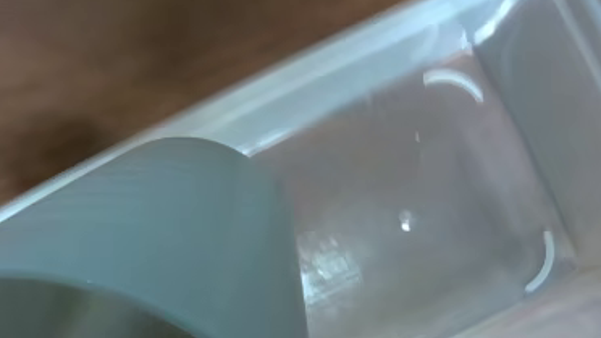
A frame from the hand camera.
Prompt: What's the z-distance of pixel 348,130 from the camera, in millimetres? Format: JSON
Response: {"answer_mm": 311}

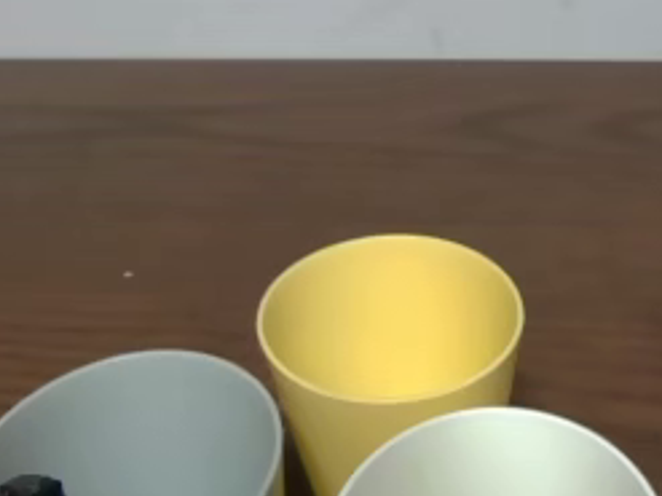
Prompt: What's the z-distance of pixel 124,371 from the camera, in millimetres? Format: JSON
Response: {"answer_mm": 252}

